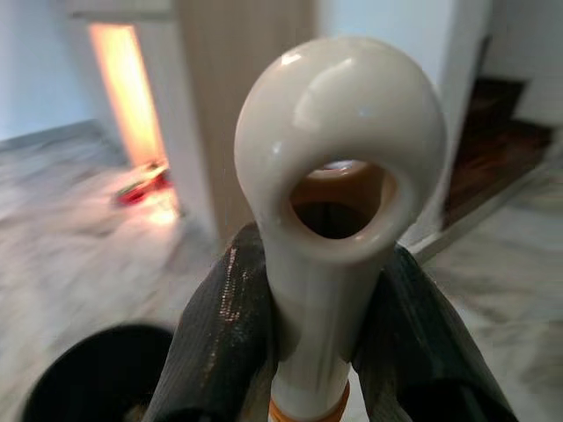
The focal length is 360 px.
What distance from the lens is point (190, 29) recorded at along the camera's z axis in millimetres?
878

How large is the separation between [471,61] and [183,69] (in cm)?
74.9

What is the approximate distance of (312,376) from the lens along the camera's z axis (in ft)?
0.268

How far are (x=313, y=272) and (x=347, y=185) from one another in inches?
0.62

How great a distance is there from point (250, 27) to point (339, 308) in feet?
3.354

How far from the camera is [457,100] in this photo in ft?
3.151

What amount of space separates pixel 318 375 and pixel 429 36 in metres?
0.975

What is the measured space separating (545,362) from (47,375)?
3.622 feet

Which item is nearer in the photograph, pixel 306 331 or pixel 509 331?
pixel 306 331

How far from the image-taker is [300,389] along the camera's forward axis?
8.8 cm

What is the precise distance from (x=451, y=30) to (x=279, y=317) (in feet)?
3.258

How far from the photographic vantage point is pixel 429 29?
0.866 m

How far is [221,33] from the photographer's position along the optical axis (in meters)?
0.917

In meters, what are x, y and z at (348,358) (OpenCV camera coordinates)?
(0.014, 0.033, 0.079)

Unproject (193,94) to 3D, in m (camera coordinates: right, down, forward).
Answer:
(-0.239, -0.305, 0.955)

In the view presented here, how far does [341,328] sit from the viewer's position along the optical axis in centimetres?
6.7

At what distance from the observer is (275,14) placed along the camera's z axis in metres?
0.972

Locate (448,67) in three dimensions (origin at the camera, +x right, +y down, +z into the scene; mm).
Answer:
(411, -355, 895)

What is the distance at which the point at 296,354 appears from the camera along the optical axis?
75 millimetres

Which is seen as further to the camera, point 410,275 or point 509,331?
point 509,331

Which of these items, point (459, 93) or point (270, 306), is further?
point (459, 93)
